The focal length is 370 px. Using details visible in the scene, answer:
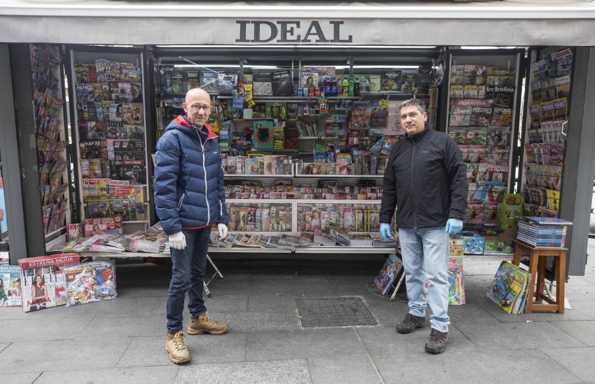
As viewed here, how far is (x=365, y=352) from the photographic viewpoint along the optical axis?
289 centimetres

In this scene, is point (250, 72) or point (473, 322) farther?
point (250, 72)

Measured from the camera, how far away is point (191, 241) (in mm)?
2840

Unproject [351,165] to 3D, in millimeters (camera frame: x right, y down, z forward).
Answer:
(714, -347, 4949)

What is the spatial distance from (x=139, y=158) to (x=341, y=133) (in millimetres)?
2725

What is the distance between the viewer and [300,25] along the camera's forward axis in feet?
10.1

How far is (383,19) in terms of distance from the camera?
303cm

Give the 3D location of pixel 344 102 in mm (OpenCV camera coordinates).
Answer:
(643, -1228, 5090)

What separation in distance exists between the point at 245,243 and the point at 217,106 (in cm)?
195

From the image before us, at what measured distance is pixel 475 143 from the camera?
4641mm

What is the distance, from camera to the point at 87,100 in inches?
183

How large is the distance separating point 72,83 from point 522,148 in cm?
545

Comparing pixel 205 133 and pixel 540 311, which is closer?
pixel 205 133

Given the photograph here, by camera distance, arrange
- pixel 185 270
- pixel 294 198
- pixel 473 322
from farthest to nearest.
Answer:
pixel 294 198, pixel 473 322, pixel 185 270

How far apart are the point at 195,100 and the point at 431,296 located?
2.42 m

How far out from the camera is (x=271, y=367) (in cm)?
267

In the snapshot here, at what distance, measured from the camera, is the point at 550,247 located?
3518 mm

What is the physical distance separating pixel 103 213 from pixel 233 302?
2239mm

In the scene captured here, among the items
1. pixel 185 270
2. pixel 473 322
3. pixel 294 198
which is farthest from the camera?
pixel 294 198

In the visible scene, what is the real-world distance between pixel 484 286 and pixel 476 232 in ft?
2.26

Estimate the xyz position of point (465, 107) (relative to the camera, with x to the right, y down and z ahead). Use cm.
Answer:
(208, -105, 459)

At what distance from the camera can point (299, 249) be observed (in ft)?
14.2

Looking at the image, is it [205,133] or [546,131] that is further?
[546,131]
